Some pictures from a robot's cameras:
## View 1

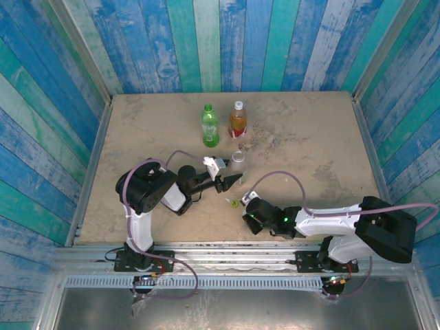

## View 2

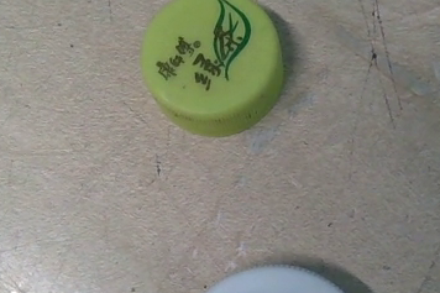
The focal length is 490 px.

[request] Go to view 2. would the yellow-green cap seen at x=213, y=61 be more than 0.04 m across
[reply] Nope
